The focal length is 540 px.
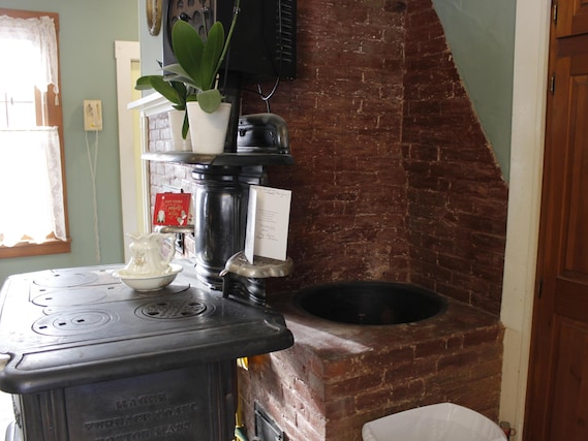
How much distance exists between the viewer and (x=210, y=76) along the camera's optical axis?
5.86ft

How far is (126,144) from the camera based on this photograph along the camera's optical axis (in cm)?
436

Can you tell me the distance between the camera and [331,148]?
239 centimetres

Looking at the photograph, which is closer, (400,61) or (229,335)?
(229,335)

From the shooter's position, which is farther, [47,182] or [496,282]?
[47,182]

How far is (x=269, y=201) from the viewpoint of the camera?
5.72ft

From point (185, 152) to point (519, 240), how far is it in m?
1.23

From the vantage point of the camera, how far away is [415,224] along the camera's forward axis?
2505 millimetres

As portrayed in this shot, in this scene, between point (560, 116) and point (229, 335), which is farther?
point (560, 116)

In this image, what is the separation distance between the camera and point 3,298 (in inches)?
70.5

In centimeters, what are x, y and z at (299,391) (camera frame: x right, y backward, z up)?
(2, -180, -57)

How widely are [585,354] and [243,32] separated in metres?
1.64

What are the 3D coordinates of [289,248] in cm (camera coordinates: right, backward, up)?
(-2, -237, -12)

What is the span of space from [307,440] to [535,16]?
1.62m

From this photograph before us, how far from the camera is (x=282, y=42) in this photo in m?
2.13

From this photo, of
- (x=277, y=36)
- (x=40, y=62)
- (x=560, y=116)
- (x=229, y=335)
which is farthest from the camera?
(x=40, y=62)

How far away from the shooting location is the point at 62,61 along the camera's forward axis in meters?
4.15

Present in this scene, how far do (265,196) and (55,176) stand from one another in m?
2.99

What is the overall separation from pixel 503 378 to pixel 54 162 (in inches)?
139

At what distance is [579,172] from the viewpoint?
175 cm

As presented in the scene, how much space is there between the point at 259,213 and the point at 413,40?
1195 mm

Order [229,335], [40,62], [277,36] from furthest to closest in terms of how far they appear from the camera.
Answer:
[40,62] → [277,36] → [229,335]

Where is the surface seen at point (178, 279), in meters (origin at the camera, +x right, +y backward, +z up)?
(-0.44, -2.09, -0.23)
